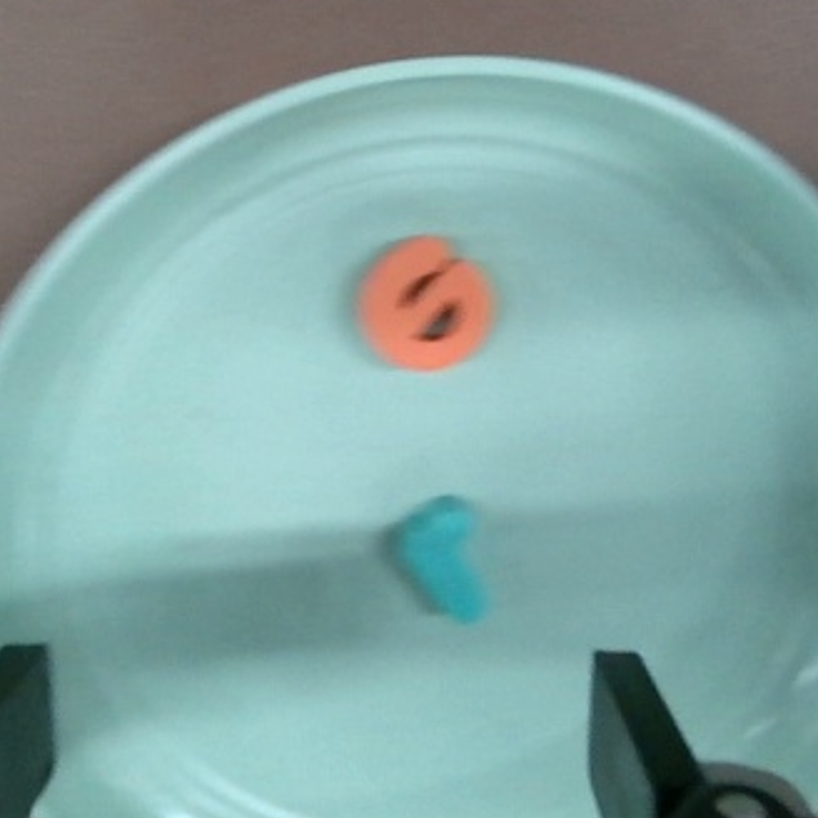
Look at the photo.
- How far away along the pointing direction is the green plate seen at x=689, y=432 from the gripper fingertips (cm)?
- 4.9 centimetres
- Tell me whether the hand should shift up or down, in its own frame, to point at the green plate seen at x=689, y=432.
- up
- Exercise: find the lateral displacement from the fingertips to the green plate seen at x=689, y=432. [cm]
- 7.6 centimetres right
